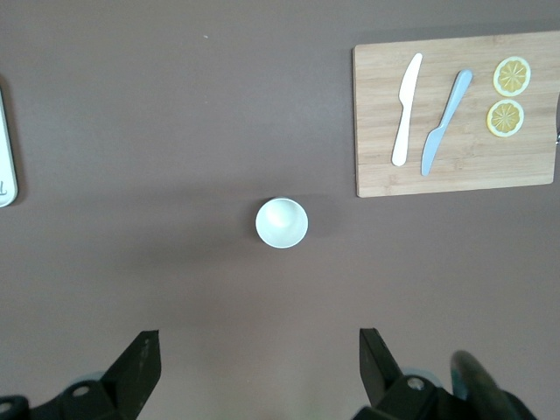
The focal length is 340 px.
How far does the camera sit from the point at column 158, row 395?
Approximately 25.4 in
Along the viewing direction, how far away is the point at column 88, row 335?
Approximately 24.4 in
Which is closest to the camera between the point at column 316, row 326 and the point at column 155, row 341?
The point at column 155, row 341
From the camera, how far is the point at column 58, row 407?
Approximately 3.9 in
